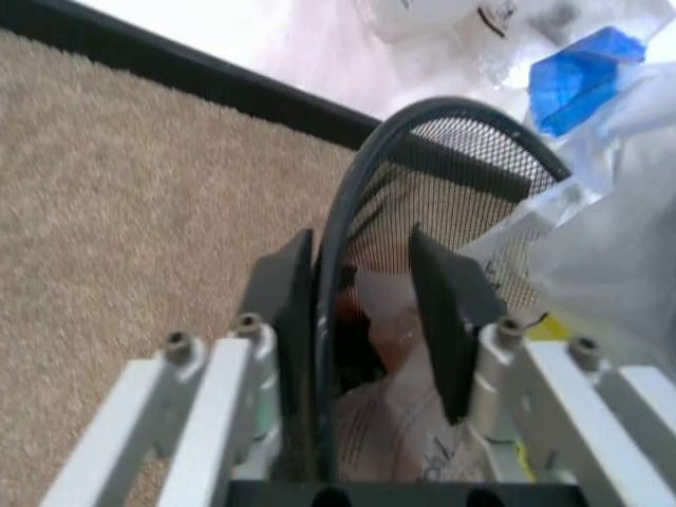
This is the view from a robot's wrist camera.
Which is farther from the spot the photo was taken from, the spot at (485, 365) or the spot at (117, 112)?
The spot at (117, 112).
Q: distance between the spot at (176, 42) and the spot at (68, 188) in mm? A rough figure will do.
153 millimeters.
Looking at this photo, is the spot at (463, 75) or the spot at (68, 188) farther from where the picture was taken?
The spot at (463, 75).
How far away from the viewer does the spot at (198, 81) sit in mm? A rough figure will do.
390 millimeters.
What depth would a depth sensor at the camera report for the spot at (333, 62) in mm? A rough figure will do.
388 millimeters.
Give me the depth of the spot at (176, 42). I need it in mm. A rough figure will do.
360 millimeters.
